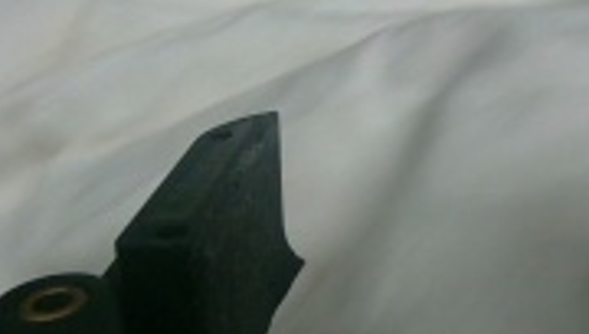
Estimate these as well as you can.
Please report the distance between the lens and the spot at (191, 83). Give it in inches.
Approx. 9.2 in.
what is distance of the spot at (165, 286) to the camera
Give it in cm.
Approx. 7.7 cm.
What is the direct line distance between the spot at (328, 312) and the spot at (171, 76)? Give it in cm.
Approx. 9.8 cm.
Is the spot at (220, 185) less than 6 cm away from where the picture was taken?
No.
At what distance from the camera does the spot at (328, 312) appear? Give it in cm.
Approx. 18.3 cm.
